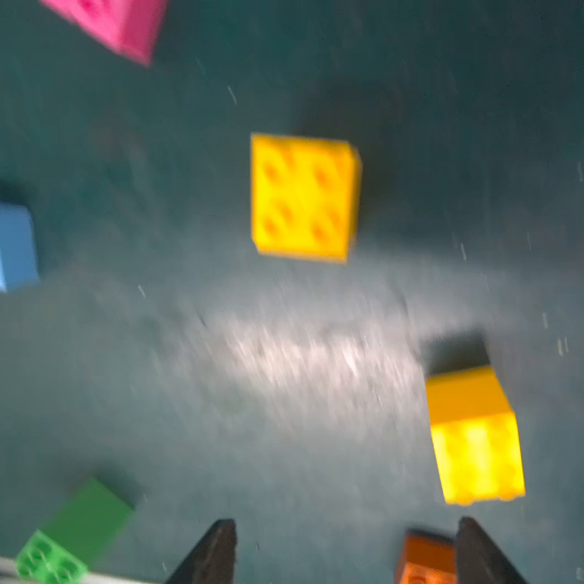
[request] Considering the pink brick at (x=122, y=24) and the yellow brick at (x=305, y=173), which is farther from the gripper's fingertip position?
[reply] The pink brick
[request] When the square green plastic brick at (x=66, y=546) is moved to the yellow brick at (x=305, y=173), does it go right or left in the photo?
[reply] Right
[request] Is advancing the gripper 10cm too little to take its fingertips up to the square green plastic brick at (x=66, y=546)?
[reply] Nope
